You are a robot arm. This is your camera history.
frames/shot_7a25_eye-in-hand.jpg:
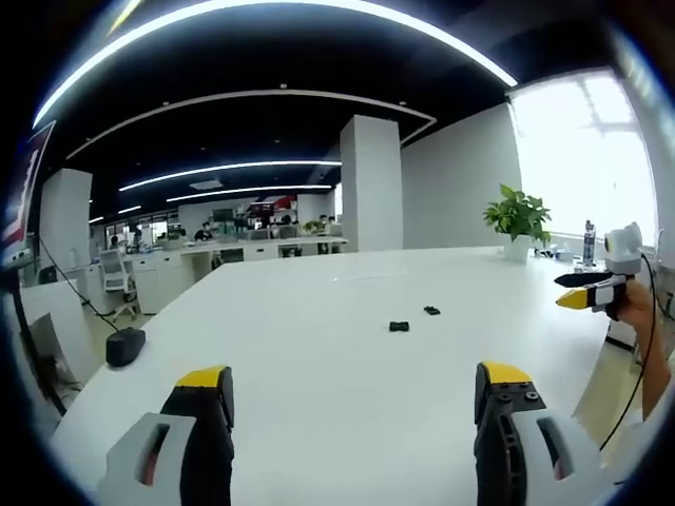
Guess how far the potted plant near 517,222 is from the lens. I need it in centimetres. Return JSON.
{"result_cm": 80.5}
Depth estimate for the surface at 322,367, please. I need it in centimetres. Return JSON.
{"result_cm": 21.3}
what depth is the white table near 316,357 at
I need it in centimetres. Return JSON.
{"result_cm": 23.2}
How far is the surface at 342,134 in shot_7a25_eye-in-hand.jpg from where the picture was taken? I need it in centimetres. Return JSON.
{"result_cm": 334.7}
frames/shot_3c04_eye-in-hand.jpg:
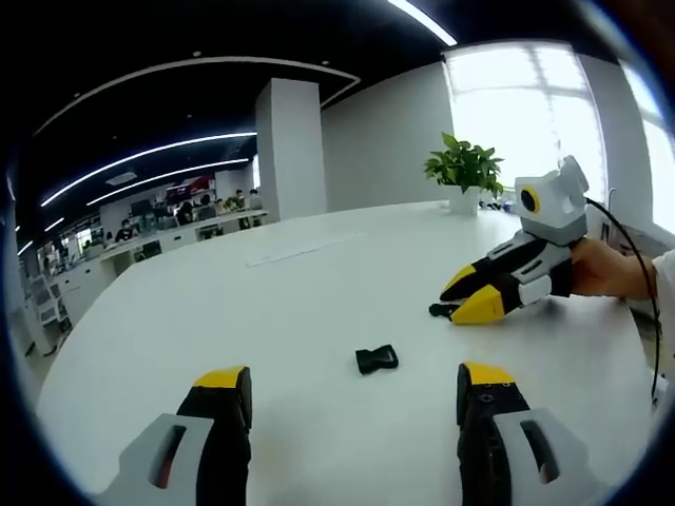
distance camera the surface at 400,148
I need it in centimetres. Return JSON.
{"result_cm": 263.4}
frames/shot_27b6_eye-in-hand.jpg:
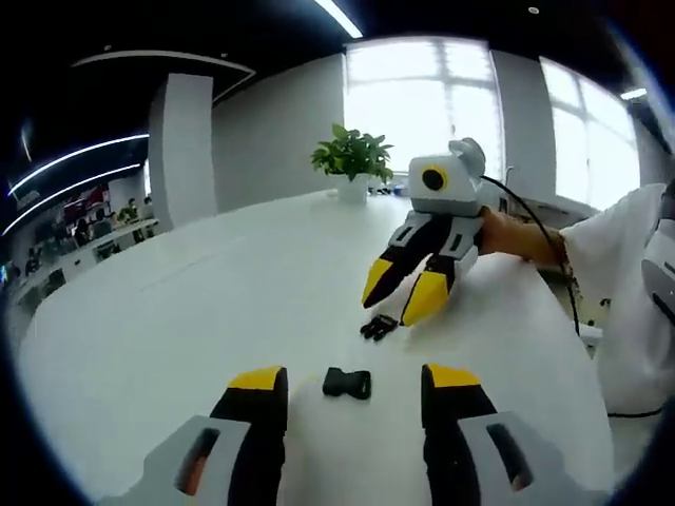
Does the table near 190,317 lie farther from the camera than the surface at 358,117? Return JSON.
{"result": false}
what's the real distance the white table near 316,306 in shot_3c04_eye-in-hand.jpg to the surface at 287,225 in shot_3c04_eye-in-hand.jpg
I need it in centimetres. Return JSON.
{"result_cm": 64.8}
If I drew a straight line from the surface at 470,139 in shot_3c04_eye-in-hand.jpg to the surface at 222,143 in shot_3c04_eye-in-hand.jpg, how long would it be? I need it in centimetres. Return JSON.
{"result_cm": 504.9}
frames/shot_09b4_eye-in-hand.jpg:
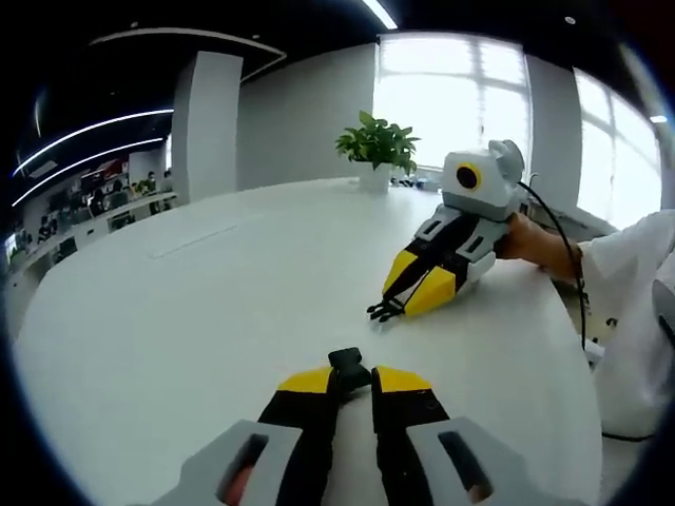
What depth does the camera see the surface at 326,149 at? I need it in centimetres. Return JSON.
{"result_cm": 256.3}
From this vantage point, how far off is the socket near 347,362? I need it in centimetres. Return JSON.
{"result_cm": 12.5}
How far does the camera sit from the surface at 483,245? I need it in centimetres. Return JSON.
{"result_cm": 18.2}
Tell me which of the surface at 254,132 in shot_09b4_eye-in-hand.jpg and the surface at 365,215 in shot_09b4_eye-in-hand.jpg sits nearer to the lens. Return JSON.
{"result": "surface at 365,215 in shot_09b4_eye-in-hand.jpg"}
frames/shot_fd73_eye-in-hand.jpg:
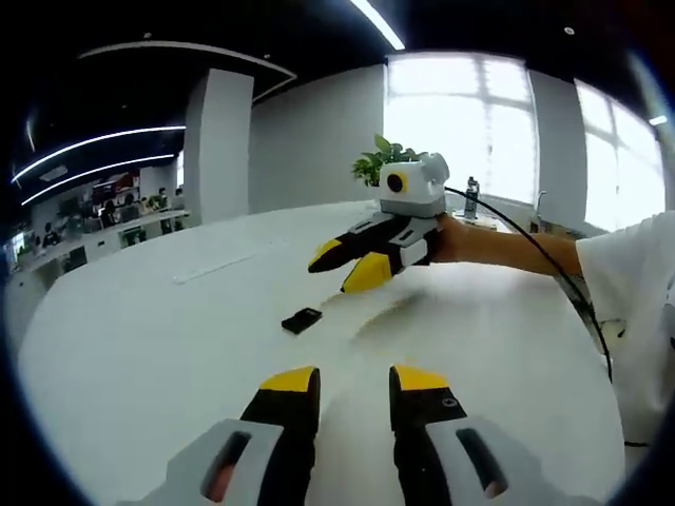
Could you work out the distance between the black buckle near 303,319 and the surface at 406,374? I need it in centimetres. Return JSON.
{"result_cm": 14.8}
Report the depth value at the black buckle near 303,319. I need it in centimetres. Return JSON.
{"result_cm": 22.4}
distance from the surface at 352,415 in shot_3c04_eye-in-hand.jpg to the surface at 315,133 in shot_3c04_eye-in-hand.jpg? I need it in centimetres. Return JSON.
{"result_cm": 331.6}
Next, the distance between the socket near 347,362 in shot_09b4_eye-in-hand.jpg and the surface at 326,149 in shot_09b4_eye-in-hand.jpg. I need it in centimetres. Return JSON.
{"result_cm": 289.0}
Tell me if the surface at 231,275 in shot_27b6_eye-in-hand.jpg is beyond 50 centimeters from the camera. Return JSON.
{"result": false}
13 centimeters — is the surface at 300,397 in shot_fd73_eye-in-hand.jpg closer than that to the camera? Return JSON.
{"result": true}
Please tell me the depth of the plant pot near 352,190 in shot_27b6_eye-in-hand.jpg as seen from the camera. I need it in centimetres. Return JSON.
{"result_cm": 93.8}
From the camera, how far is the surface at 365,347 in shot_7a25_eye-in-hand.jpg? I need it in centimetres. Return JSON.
{"result_cm": 25.5}
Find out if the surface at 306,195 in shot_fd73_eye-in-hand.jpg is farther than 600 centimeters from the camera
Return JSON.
{"result": false}
